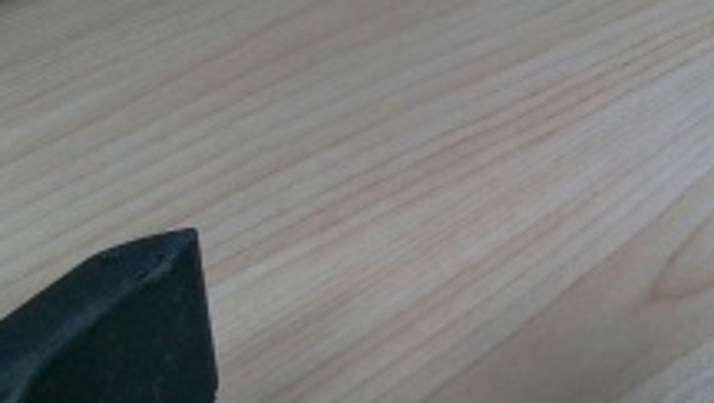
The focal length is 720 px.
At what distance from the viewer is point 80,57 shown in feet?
0.88

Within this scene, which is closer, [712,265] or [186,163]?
[712,265]

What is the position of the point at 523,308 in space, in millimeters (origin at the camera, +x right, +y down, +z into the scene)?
(42, 27, 174)

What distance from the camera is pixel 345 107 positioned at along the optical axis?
0.23 meters

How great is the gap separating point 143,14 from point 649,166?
19.0cm

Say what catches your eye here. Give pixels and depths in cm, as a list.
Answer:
- wooden table [527,117]: 21.8 cm

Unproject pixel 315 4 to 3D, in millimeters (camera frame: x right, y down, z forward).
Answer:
(-14, -73, 273)

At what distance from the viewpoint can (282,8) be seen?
273mm

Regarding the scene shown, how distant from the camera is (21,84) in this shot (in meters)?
0.26

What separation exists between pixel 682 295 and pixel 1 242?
18.3 cm

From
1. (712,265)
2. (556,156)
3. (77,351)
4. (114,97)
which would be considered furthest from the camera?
(114,97)

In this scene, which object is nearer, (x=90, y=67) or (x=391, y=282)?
(x=391, y=282)

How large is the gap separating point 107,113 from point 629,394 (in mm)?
181

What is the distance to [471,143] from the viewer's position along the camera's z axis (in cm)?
21.4

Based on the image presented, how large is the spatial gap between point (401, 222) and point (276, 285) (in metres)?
0.04

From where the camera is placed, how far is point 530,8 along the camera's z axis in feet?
0.83

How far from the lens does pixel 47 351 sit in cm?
6.8

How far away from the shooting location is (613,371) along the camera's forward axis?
0.16 metres
